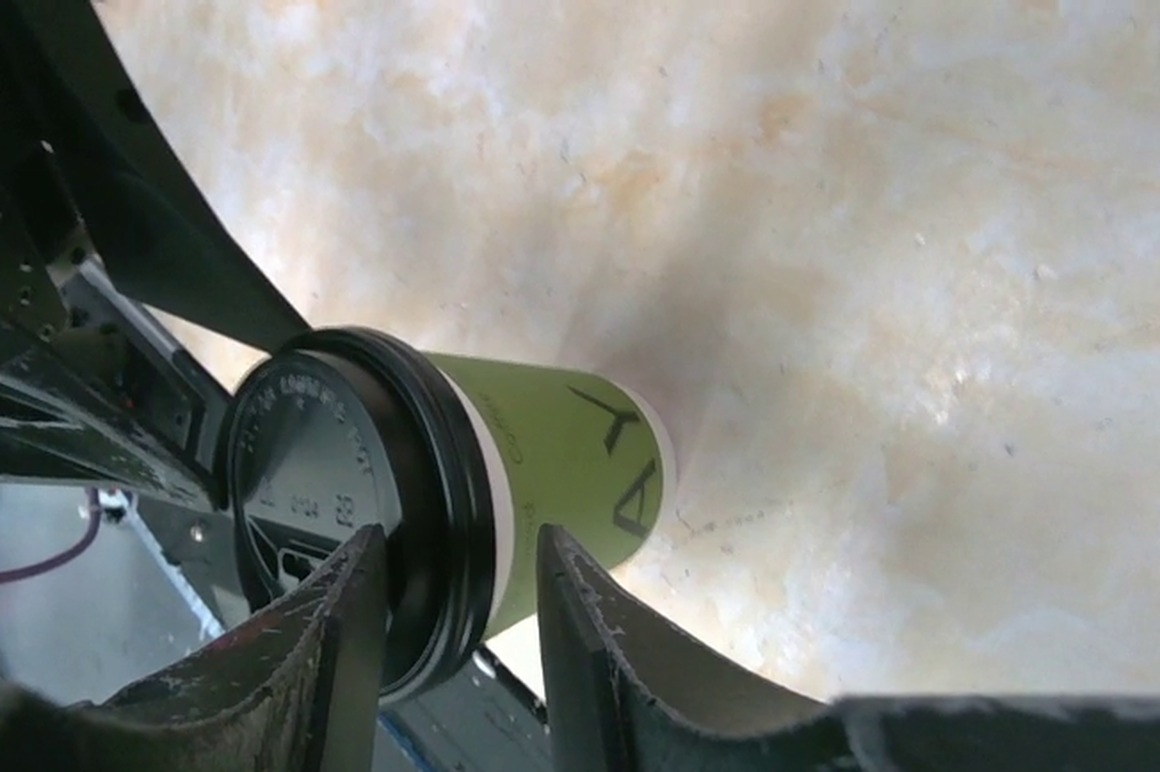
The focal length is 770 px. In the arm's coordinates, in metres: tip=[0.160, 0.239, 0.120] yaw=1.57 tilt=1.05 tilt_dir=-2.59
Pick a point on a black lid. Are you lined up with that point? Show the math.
Black lid: at (354, 454)
Going straight down, the gripper lands at: (477, 535)
Error right in the image ≈ -0.024 m
Error up in the image ≈ 0.015 m
Image right, in the arm's axes = (cos(yaw), sin(yaw)) = (cos(1.57), sin(1.57)) = (0.001, 1.000)
Image up, in the arm's axes = (-sin(yaw), cos(yaw)) = (-1.000, 0.001)
Move = error right × image right + error up × image up = -0.024 × (0.001, 1.000) + 0.015 × (-1.000, 0.001) = (-0.015, -0.024) m
New position = tip + move = (0.160, 0.239) + (-0.015, -0.024) = (0.145, 0.215) m
Distance to move = √((-0.015)² + (-0.024)²) = 0.028 m
Lined up (within 0.02 m)? 0.028 ≥ 0.02, so no
